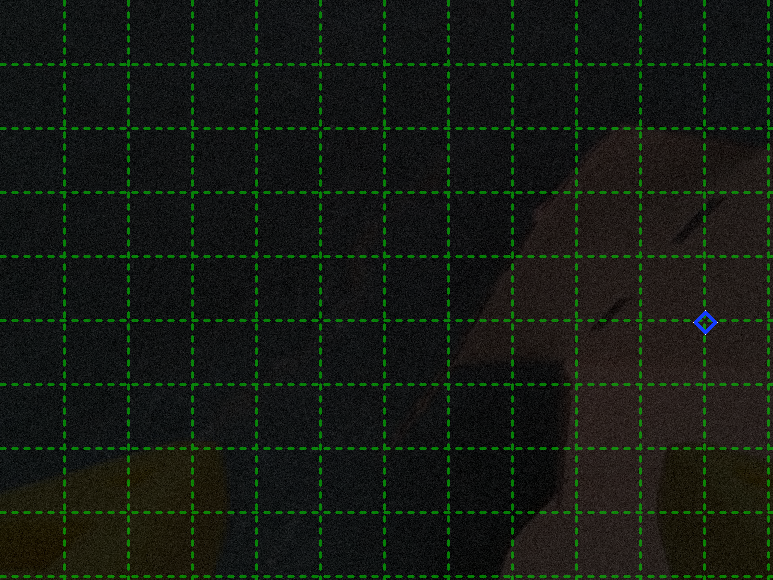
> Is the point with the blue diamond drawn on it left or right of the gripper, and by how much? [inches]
3.6 inches right.
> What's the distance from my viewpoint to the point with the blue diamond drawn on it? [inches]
9.5 inches.
